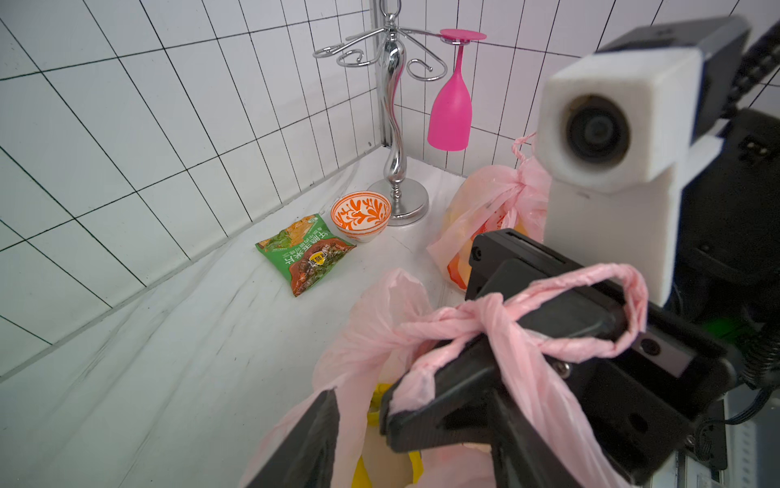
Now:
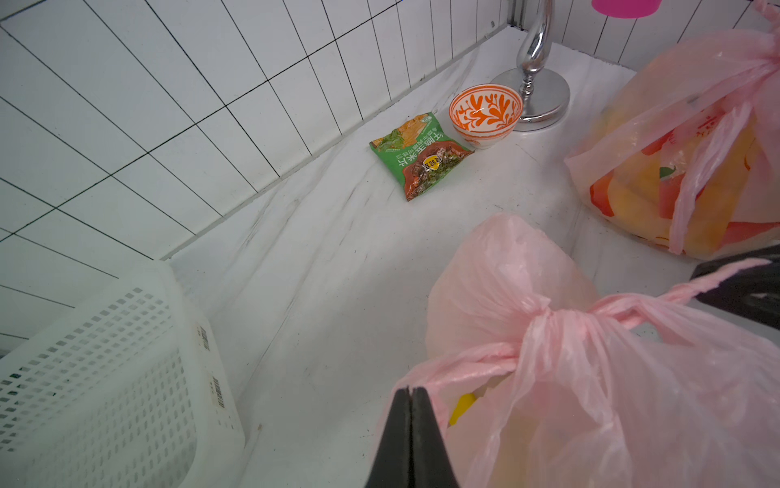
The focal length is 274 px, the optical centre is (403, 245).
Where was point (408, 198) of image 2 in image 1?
[296, 293]
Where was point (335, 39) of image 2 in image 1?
[218, 155]
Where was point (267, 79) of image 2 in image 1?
[135, 191]
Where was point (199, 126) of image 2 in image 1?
[30, 242]
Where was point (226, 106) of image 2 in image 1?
[75, 219]
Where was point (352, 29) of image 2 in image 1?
[236, 148]
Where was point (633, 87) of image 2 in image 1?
[458, 195]
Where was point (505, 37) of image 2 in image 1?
[379, 154]
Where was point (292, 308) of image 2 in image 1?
[144, 450]
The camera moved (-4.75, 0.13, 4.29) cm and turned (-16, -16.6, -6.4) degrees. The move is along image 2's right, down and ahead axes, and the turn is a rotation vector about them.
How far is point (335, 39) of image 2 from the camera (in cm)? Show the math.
Same point in image 1: (218, 155)
Lens distortion: small, but non-square pixels can throw off triangulation
Estimated depth: about 48.2 cm
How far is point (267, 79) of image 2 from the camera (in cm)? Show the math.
Same point in image 1: (135, 191)
Lens distortion: small, but non-square pixels can throw off triangulation
Estimated depth: about 45.9 cm
